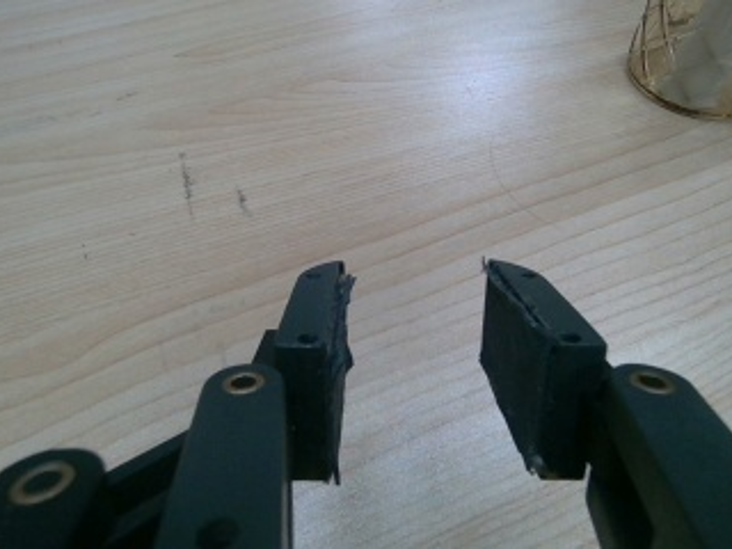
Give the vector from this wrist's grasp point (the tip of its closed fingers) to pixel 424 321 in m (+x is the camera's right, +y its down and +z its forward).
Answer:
(0.011, 0.014, 0.060)

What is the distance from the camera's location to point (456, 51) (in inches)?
10.34

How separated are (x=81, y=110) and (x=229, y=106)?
74mm

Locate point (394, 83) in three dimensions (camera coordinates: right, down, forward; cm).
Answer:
(1.4, -9.6, 24.8)

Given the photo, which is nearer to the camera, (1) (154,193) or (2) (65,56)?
(1) (154,193)

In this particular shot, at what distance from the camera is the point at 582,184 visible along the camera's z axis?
207mm

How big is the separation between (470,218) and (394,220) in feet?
0.10

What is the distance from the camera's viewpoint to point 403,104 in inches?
9.41

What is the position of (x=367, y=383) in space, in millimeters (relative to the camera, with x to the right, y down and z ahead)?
(0, 35, 159)

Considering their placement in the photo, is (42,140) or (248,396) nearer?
(248,396)

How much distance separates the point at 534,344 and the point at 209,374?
0.12 meters

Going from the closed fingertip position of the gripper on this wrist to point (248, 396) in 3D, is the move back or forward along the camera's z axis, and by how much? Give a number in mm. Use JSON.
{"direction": "back", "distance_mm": 43}

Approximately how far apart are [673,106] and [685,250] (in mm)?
85

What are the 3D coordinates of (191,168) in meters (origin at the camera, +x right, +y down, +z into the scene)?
(-0.077, -0.047, 0.217)

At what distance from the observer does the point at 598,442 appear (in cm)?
7.4

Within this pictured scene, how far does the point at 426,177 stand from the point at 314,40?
0.12 m

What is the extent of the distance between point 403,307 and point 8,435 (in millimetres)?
132

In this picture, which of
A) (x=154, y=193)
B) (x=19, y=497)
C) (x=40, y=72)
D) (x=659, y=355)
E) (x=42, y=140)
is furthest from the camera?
(x=40, y=72)

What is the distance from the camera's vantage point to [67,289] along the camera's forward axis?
182 millimetres

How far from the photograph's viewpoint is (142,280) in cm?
18.4

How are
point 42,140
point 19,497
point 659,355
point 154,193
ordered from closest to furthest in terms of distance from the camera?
point 19,497
point 659,355
point 154,193
point 42,140

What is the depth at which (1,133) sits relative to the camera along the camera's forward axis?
233 mm

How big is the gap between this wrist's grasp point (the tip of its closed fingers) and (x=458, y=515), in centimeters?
7.1

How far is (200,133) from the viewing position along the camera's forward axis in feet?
0.75

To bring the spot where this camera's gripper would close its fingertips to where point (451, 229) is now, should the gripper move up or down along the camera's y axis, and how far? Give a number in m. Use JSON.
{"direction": "up", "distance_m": 0.019}

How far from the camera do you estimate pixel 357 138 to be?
0.740ft

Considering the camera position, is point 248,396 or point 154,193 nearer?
point 248,396
